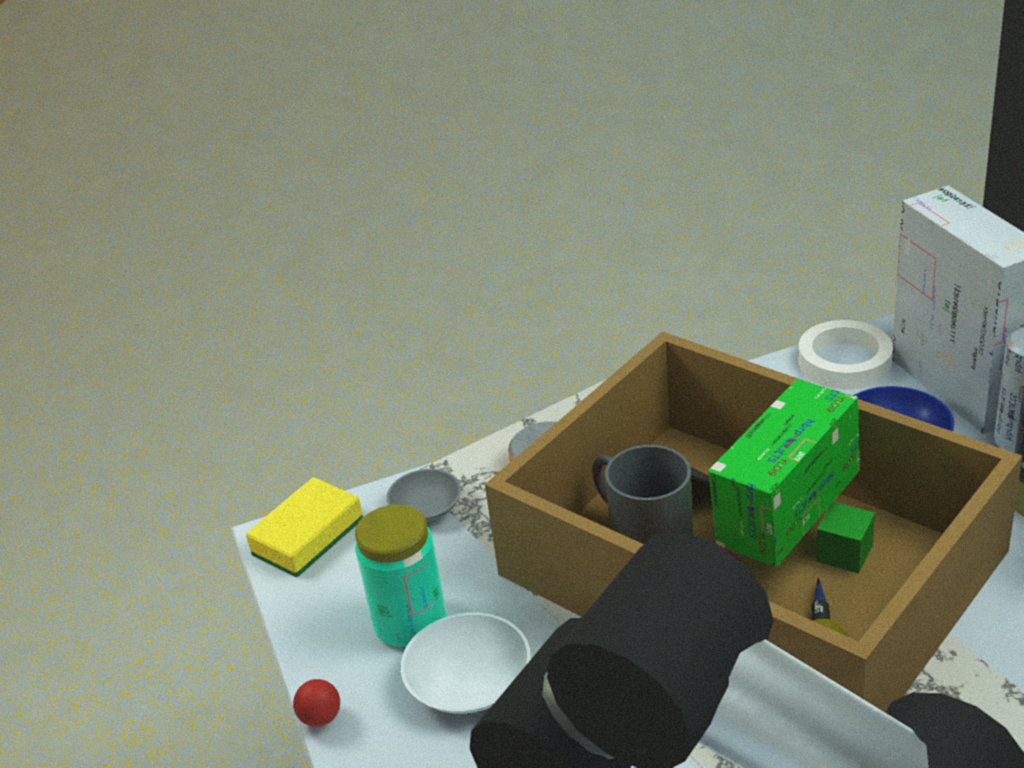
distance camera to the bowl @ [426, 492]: 1.5 m
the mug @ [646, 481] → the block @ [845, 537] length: 0.2 m
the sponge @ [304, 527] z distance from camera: 1.4 m
